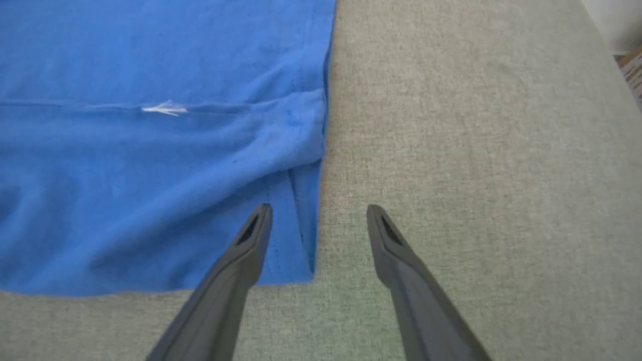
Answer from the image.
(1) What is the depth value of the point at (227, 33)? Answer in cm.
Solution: 16.0 centimetres
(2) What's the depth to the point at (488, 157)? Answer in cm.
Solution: 14.3 centimetres
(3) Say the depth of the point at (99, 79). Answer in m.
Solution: 0.146 metres
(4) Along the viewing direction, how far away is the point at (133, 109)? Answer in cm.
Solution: 14.0 centimetres
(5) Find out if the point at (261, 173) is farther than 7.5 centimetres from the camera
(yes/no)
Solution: Yes
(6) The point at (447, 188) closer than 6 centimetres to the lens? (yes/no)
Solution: No
